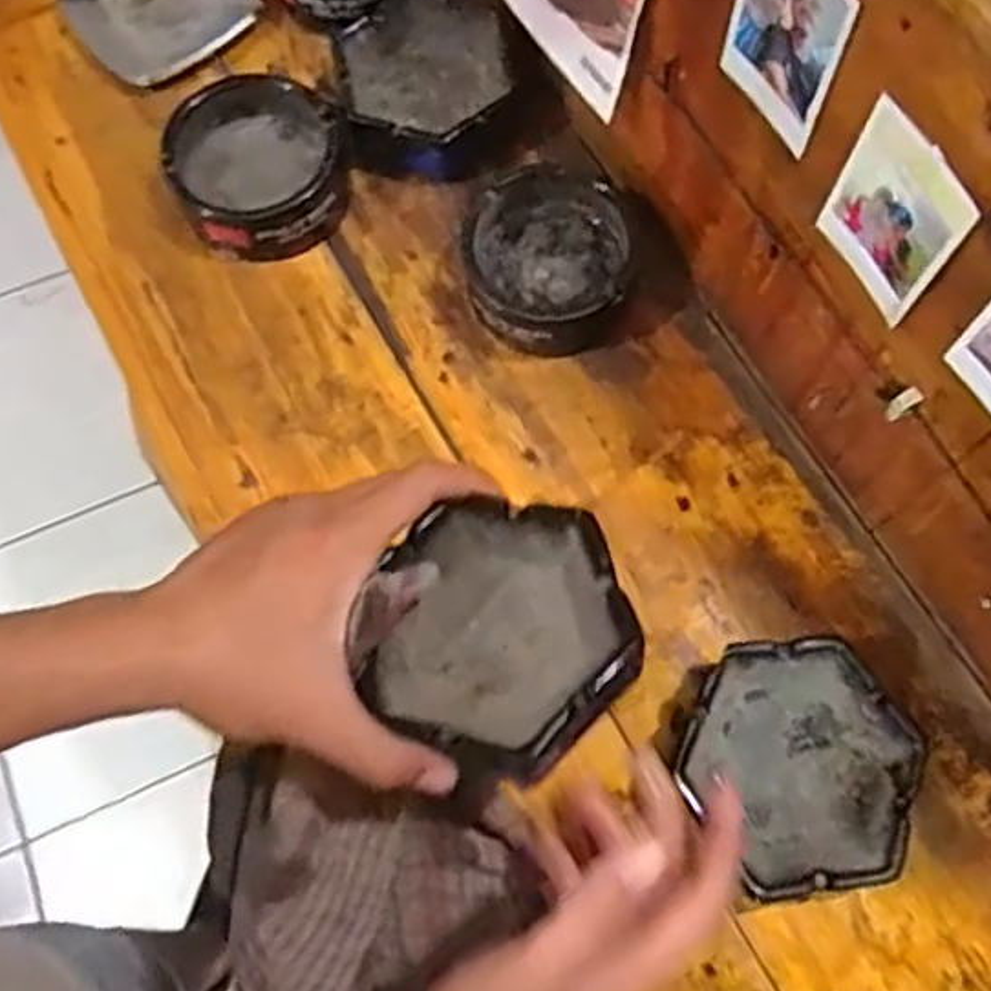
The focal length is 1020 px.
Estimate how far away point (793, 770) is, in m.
0.475
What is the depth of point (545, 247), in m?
0.579
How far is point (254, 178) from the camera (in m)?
0.595
